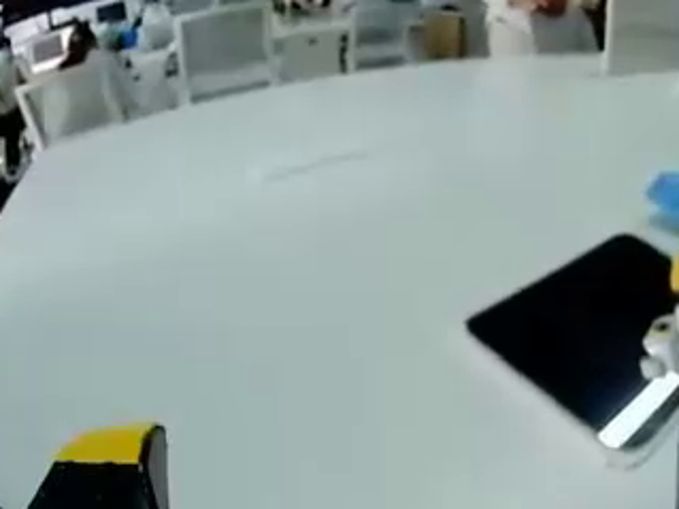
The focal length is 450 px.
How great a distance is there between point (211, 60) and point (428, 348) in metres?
1.96

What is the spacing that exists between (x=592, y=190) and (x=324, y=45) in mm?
2897

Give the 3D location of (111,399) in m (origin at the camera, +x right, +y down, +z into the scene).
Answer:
(-0.177, 0.110, 0.301)

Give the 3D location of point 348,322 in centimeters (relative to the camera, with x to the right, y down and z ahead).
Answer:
(0.6, 5.3, 35.2)

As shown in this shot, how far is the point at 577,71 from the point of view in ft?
3.87

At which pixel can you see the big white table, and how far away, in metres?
[279, 307], 0.376 metres

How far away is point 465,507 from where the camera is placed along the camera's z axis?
20.9 cm

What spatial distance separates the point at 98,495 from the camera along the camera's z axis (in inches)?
2.96

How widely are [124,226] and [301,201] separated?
9.37 inches

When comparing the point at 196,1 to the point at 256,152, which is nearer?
the point at 256,152

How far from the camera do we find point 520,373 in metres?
0.28

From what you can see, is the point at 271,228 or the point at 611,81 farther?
the point at 611,81

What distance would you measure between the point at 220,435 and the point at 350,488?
0.09m

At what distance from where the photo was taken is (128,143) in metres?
0.89

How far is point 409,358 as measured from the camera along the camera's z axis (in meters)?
0.31

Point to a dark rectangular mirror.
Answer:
(603, 333)

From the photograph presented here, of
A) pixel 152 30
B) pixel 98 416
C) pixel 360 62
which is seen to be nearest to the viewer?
pixel 98 416

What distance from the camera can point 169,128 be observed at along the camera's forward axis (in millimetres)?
942

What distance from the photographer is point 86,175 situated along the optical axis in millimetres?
749
